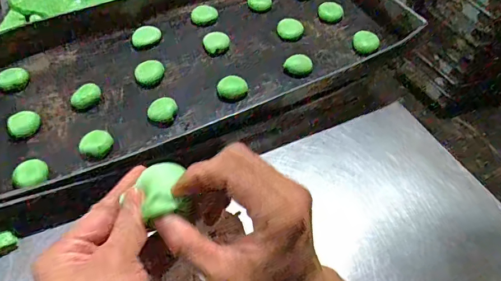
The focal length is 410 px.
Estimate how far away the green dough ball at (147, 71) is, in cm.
76.2
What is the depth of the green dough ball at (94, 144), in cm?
66.5
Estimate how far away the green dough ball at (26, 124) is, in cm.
68.3
